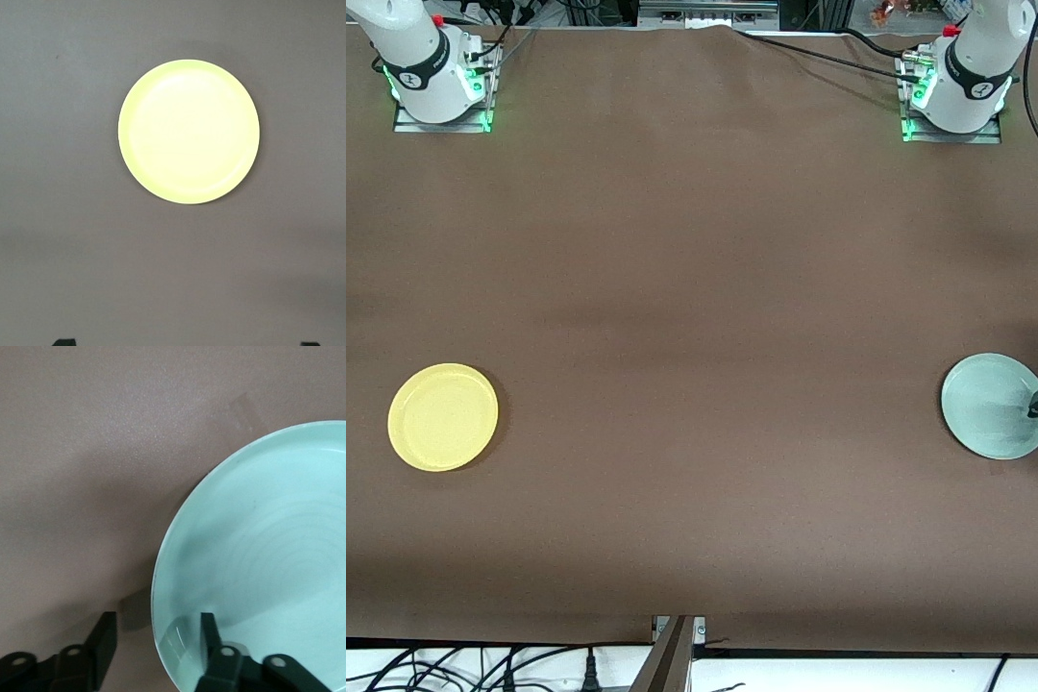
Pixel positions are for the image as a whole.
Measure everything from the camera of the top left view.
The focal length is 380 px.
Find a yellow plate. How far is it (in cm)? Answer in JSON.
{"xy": [190, 131], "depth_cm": 51.0}
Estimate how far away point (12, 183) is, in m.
0.53
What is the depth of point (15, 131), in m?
0.52
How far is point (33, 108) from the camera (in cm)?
51.2
